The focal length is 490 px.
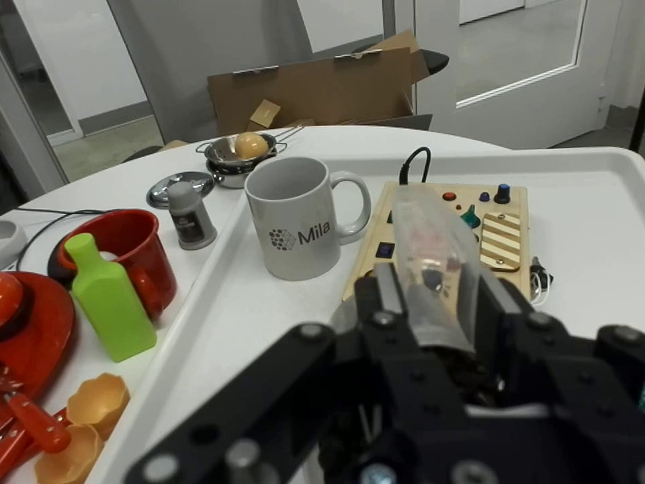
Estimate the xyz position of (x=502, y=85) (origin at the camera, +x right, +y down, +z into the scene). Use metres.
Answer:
(0.805, -0.698, 2.179)

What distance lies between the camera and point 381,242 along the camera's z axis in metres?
0.48

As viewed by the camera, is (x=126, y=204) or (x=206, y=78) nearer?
(x=126, y=204)

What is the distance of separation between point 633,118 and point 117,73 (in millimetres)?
2563

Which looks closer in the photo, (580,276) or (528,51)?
(580,276)

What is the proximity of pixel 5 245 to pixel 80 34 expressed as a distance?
1.95 metres

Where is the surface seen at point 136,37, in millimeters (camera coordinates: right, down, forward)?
(-355, -390, 955)

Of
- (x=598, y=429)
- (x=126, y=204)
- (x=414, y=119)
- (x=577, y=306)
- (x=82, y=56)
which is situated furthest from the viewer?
(x=82, y=56)

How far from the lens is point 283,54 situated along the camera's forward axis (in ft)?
3.73

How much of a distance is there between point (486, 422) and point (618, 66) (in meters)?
2.87

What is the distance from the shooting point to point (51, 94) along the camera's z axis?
2.21 m

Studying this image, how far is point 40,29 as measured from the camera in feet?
6.84

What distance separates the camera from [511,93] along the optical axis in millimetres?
2163

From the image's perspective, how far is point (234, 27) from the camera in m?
1.06

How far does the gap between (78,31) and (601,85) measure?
8.076ft

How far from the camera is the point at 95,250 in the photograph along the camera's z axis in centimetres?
39.8

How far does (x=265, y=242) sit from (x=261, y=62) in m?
0.75

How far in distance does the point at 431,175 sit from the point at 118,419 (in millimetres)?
438

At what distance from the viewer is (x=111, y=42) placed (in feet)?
7.37

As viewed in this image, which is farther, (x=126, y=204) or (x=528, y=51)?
(x=528, y=51)

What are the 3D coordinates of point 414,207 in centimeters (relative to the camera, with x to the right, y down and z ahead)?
(3.5, -1.3, 18.6)

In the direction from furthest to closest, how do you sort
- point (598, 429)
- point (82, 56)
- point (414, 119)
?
point (82, 56), point (414, 119), point (598, 429)

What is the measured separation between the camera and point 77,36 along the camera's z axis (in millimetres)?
2157
